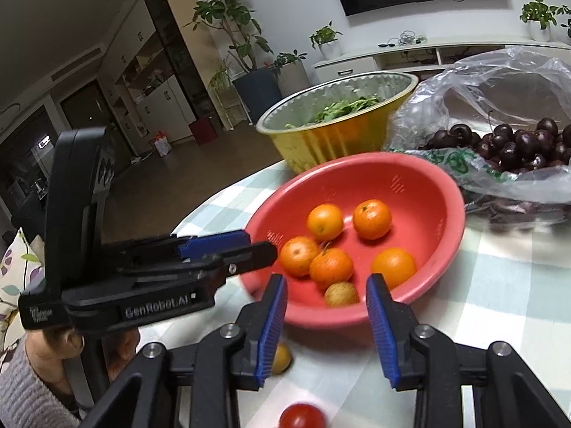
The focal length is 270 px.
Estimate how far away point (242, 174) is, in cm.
180.7
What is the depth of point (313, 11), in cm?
187.3
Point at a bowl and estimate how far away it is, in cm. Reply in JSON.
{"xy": [306, 145], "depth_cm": 31.7}
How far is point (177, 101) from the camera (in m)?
3.029
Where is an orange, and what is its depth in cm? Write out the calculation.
Pixel: (325, 220)
Edges: (311, 233), (340, 210)
Size in pixels = √((340 - 311)² + (233 - 210)²) = 37 px
Real size ≈ 3.7 cm
Distance from the camera = focal length × real size / size in pixels = 270 × 3.7 / 37 = 27.0 cm
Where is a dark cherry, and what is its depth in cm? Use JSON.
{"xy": [546, 124], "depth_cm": 22.5}
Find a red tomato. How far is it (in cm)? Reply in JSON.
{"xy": [301, 423], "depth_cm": 12.7}
